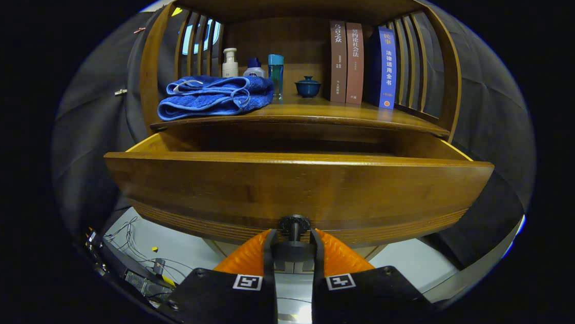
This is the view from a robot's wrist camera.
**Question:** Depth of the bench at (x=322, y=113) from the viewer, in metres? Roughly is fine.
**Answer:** The depth is 0.22m.

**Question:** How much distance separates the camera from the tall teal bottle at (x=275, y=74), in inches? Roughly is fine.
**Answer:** 15in, roughly.

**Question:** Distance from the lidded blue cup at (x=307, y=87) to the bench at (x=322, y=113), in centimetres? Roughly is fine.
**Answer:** approx 22cm

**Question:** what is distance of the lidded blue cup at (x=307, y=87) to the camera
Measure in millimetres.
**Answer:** 384mm from the camera.

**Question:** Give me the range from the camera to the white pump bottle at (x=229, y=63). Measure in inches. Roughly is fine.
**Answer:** I'd estimate 14in.

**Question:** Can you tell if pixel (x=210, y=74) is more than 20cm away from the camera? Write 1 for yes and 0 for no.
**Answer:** 1

